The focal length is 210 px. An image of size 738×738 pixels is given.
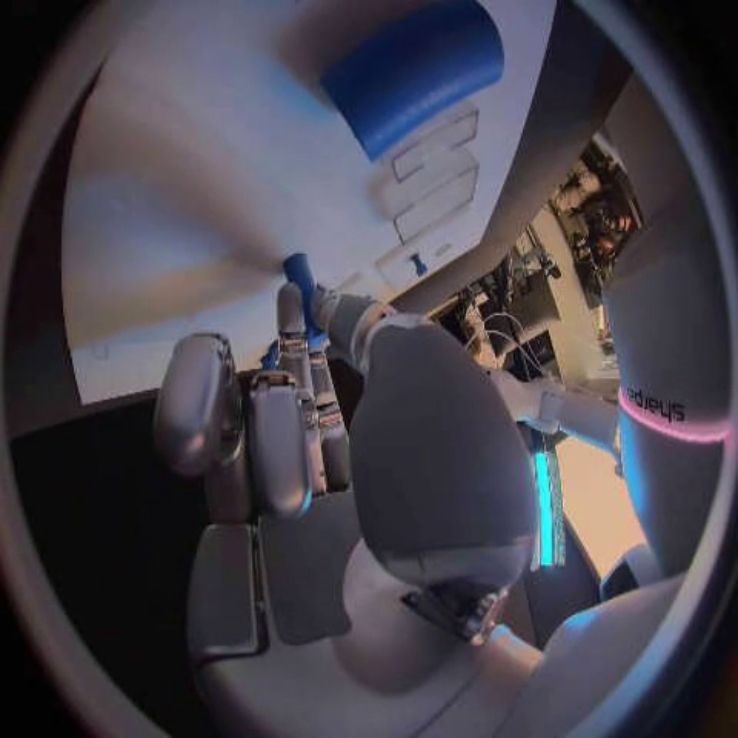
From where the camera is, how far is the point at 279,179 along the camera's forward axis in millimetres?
74

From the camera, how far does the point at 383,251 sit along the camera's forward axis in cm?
18.2

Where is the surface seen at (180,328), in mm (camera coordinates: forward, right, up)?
(110, -129, 23)

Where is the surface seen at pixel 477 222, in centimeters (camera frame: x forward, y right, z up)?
(21.6, 14.5, 15.1)

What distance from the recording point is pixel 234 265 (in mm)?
101

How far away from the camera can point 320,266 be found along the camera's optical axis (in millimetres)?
155

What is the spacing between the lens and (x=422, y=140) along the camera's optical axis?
0.076m

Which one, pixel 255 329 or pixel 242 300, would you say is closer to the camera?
pixel 242 300

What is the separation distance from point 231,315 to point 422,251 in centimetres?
20.1

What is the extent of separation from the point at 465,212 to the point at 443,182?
101 mm

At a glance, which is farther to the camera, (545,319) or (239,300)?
(545,319)

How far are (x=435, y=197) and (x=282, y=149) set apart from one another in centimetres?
10.0

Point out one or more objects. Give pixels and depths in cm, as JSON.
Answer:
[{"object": "peg", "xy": [299, 283], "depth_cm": 11.6}]

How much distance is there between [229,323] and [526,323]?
74.38 inches

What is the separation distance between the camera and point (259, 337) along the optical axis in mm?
199

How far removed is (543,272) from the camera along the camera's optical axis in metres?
1.209

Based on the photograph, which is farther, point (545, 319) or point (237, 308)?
point (545, 319)

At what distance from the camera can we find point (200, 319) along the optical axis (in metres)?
0.117
